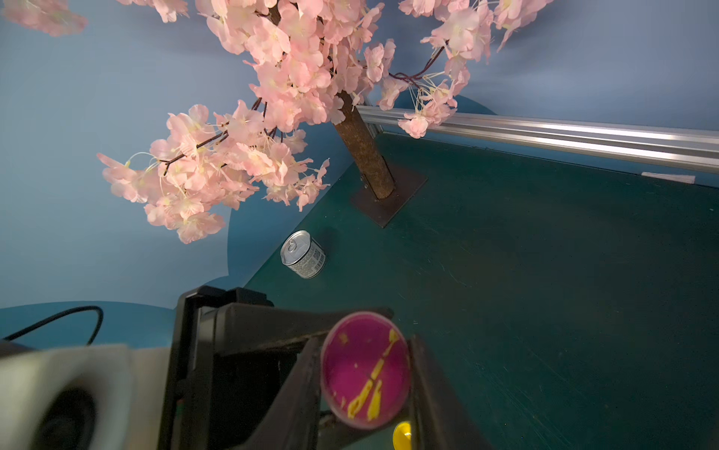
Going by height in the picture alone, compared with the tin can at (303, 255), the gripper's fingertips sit lower.
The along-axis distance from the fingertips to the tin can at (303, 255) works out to 35 cm.
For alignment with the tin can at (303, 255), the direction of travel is left.
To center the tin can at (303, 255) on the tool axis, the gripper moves 12 cm to the left and 21 cm down.
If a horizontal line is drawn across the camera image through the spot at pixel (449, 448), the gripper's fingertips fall above it.
